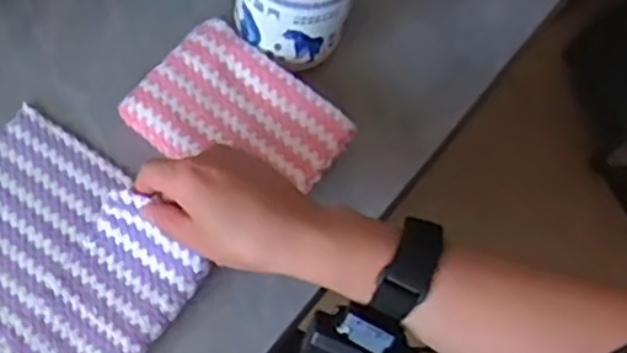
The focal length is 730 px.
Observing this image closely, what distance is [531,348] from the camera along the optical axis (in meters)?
0.424

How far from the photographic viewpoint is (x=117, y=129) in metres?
0.539

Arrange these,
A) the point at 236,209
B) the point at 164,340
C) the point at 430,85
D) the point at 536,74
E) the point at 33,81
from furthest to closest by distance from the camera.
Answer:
the point at 536,74
the point at 430,85
the point at 33,81
the point at 164,340
the point at 236,209

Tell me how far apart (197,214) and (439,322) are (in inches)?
6.06

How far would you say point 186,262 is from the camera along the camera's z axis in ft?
1.613

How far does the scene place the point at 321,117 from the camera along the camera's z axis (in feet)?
1.757

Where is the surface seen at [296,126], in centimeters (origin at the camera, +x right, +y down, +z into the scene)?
(-1.4, -3.5, 53.8)

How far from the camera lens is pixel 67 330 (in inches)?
18.55

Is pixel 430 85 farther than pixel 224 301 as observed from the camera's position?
Yes

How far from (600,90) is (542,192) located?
0.570 ft

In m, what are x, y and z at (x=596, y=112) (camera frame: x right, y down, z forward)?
(0.400, -0.088, 1.201)

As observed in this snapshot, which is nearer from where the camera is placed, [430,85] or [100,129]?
[100,129]

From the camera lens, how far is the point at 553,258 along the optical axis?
129.9 cm

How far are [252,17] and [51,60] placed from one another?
161mm

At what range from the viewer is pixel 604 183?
4.053ft

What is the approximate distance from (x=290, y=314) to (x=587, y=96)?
2.730 feet

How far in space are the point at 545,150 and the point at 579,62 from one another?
0.453 feet

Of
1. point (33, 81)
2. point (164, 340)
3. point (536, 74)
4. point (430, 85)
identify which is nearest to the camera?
point (164, 340)

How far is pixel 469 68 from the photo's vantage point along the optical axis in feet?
1.999

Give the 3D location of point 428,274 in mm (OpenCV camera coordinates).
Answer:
(61, 55, 424)

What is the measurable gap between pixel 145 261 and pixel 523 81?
861mm

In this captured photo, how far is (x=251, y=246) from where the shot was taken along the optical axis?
42.7 cm
